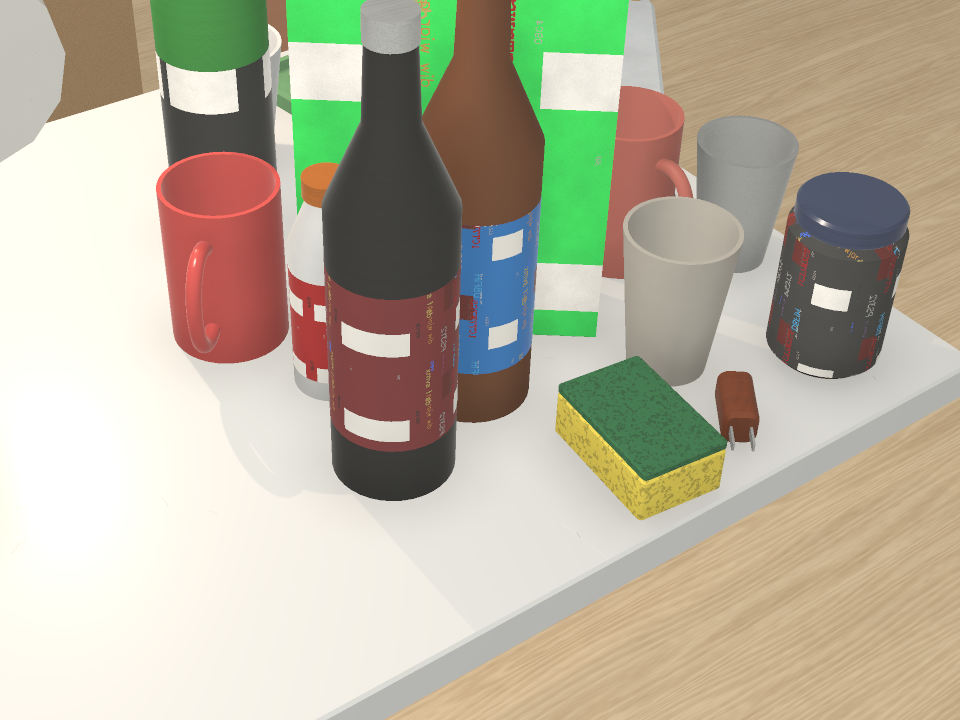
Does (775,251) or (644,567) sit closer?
(644,567)

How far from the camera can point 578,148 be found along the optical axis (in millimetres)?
955

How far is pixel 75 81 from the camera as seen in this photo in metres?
2.569

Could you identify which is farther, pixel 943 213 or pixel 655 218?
pixel 943 213

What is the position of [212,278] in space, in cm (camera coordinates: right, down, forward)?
(-16.9, -5.1, 97.2)

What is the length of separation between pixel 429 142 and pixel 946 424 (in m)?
1.738

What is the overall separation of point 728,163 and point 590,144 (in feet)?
0.454

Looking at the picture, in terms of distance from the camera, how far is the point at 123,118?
4.116 ft

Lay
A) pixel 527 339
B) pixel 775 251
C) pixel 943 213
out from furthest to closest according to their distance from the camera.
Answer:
1. pixel 943 213
2. pixel 775 251
3. pixel 527 339

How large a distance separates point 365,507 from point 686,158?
6.991 ft

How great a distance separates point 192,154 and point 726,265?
0.374m

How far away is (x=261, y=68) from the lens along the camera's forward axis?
3.396 ft

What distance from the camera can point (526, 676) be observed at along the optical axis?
77.08 inches

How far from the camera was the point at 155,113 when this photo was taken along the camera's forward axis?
126.2 centimetres

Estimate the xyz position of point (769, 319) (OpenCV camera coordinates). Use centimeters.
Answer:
(19.4, -2.7, 103.5)

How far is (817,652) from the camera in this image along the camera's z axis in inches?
78.85

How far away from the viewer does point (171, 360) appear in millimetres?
1016

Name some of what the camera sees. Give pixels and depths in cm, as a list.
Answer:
- cup [677, 290]: 95.1 cm
- jar [838, 274]: 96.3 cm
